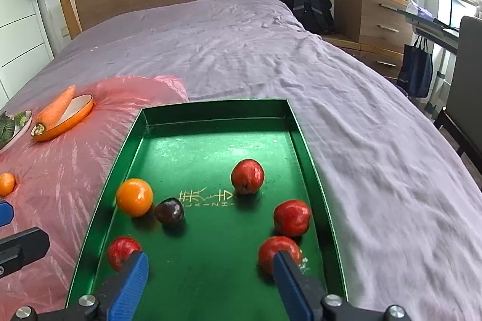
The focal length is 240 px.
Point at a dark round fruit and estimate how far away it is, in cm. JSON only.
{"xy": [169, 211], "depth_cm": 21.6}
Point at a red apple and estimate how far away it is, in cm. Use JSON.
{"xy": [247, 175], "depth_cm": 22.4}
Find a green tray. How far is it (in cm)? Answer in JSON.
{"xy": [205, 292], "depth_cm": 18.3}
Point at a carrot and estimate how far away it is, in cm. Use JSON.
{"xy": [48, 118], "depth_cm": 40.9}
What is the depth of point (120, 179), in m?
0.267
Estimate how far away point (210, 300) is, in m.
0.178
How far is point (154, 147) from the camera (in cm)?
31.5
